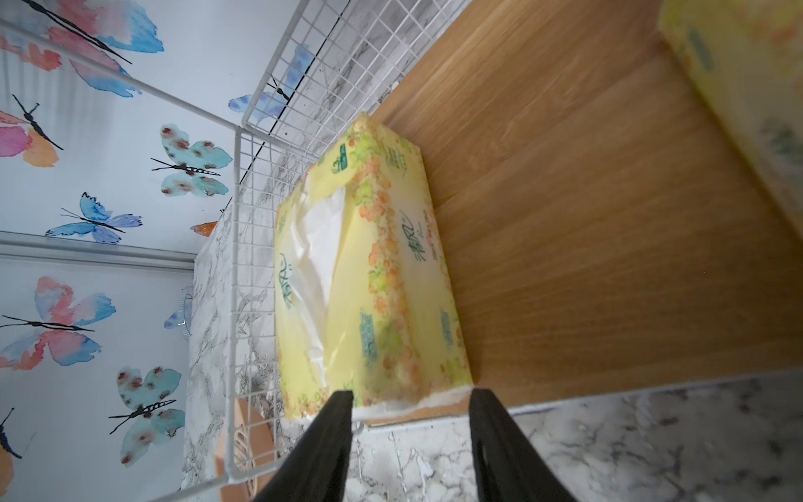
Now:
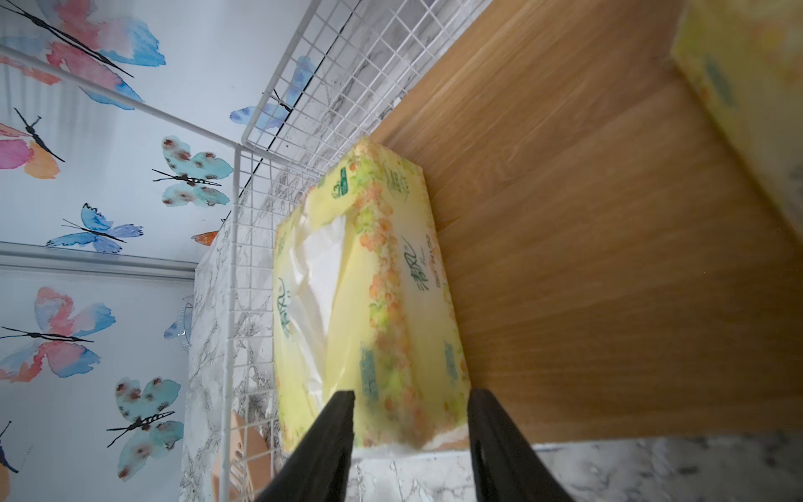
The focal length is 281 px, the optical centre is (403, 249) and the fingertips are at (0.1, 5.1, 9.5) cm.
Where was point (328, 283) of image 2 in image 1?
[328, 254]
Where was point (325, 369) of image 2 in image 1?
[326, 336]
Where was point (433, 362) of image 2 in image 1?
[429, 327]
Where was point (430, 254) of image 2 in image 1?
[427, 228]
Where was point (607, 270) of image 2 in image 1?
[596, 236]
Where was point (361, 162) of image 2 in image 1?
[361, 138]
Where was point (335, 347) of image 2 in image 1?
[336, 315]
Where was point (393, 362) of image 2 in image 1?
[392, 324]
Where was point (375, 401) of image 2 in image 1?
[374, 361]
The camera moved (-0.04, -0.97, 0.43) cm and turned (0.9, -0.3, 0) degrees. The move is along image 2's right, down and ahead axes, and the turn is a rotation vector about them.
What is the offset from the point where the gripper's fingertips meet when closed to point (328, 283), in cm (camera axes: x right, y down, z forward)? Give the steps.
Match in image 1: (328, 254)
Lens distortion: small, but non-square pixels can throw off triangulation
Depth by eye ≈ 12.0 cm
Right of the camera ≈ -3.2 cm
Down from the camera ≈ 1.3 cm
From the fingertips = (right, down, depth) − fingertips = (-3.2, 1.3, 12.0) − (0.1, 5.1, 9.5) = (-3.3, -3.8, 2.5) cm
If I closed now, would that point be between the fingertips? no
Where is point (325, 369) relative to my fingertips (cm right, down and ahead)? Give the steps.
Match in image 1: (326, 336)
Lens distortion: small
Corrected for the turn = (326, 336) rotated by (-0.9, 0.3, 0) degrees = (327, 341)
Shift in y = 341 − 369 = -28 px
Pixels from centre = 341 − 249 = 92 px
Depth = (focal length × move down − pixels from centre × move ahead) ÷ shift = (281 × (-0.97) − 92 × 0.43) ÷ (-28) = (-272.57 − 39.56) ÷ (-28) = -312.13 ÷ (-28) = 11.1 cm
Right of the camera ≈ -3.1 cm
Down from the camera ≈ 4.5 cm
From the fingertips = (right, down, depth) − fingertips = (-3.1, 4.5, 11.1) − (0.1, 5.1, 9.5) = (-3.2, -0.6, 1.6) cm
If I closed now, would that point be between the fingertips? no
